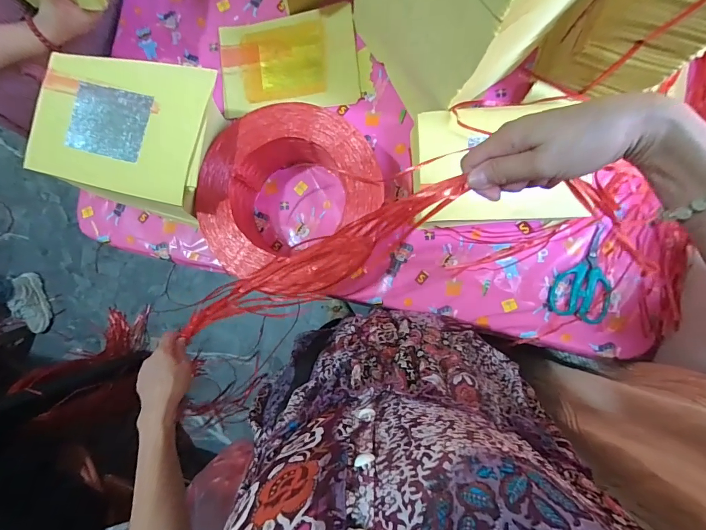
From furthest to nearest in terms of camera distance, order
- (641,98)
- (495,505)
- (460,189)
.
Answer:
(460,189)
(641,98)
(495,505)

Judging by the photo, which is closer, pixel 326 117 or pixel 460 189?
pixel 460 189

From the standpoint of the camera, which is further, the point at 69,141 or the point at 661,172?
the point at 69,141

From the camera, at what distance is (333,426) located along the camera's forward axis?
27.0 centimetres

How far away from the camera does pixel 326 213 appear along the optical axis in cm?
62.9

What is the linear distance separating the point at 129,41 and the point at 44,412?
897 mm

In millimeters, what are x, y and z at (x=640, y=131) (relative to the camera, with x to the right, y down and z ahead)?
(185, -87, 254)

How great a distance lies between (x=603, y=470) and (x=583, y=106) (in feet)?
1.281

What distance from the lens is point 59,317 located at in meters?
1.408

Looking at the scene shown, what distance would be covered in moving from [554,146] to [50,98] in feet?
1.958

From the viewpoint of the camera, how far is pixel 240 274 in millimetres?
536

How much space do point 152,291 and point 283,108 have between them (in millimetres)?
1154

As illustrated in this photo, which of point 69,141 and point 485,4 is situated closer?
point 485,4

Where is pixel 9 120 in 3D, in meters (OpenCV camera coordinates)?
(-0.648, -0.273, 0.656)

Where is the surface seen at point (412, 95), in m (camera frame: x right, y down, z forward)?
(0.093, -0.272, 0.603)

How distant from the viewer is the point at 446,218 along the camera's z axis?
0.610 m

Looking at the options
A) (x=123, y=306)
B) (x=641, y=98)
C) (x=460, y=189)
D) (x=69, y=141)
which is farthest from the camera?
(x=123, y=306)

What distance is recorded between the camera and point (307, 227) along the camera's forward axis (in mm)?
630

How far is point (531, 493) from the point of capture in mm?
189

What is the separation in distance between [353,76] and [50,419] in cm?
108.6

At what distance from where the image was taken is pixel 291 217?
2.074 ft

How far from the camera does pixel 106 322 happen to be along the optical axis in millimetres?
1365

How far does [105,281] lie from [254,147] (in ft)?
3.926
